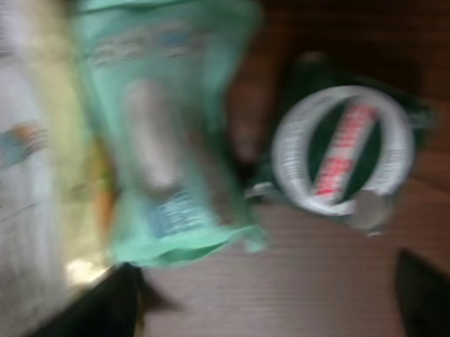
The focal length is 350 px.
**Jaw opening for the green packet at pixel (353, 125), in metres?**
0.060 metres.

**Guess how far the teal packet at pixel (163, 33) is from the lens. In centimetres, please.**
12.7 centimetres.

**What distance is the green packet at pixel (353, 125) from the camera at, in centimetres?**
14.3 centimetres.

